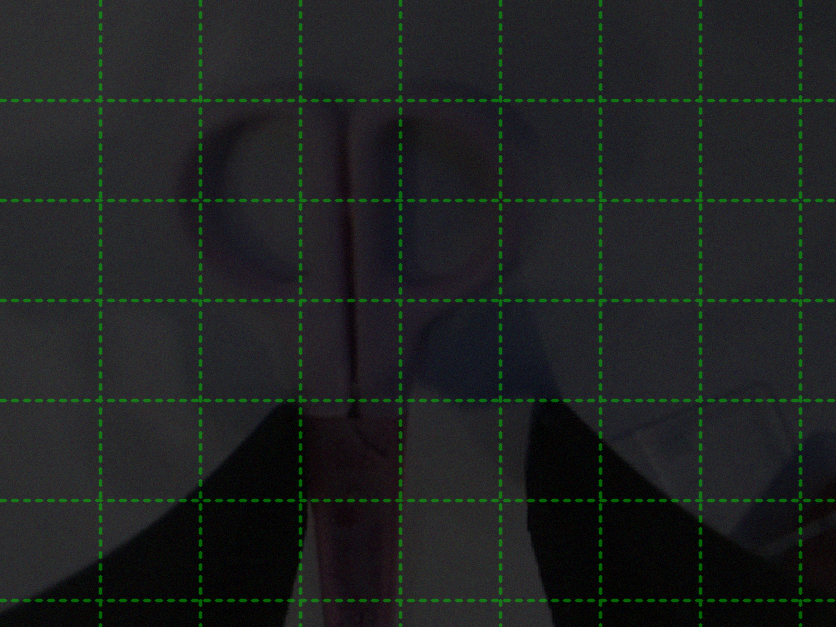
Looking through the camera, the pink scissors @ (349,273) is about 4 in away.
